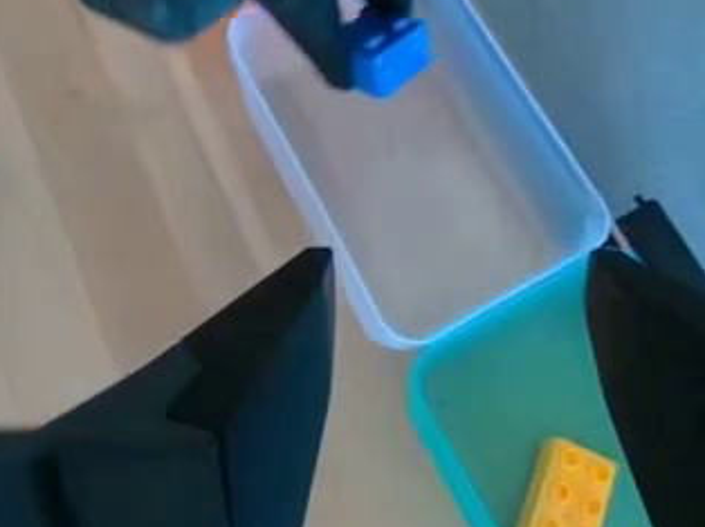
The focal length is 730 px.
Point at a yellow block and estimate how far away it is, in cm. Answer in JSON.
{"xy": [566, 503], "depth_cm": 34.0}
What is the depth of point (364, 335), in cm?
38.0
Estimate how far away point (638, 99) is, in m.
1.44
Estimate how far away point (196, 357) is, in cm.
7.2
